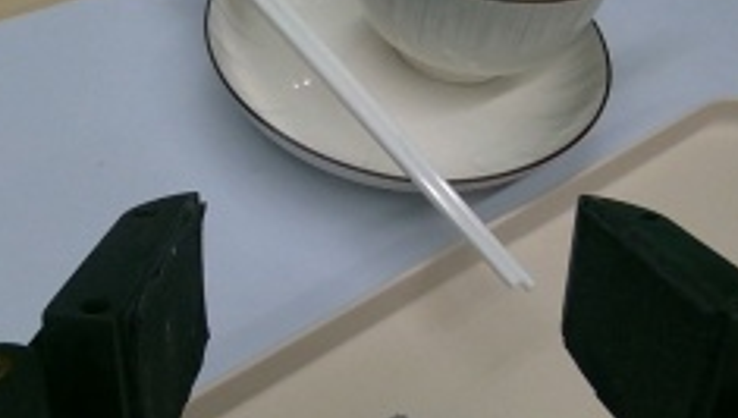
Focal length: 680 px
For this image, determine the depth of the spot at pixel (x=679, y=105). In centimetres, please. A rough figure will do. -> about 35 cm
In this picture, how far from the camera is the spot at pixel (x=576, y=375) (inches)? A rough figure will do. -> about 10 in
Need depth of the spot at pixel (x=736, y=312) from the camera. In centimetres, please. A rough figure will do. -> about 7 cm
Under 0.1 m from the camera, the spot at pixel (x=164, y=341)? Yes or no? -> yes
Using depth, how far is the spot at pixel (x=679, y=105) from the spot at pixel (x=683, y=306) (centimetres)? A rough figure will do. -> about 30 cm
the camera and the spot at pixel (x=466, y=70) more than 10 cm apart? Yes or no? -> yes
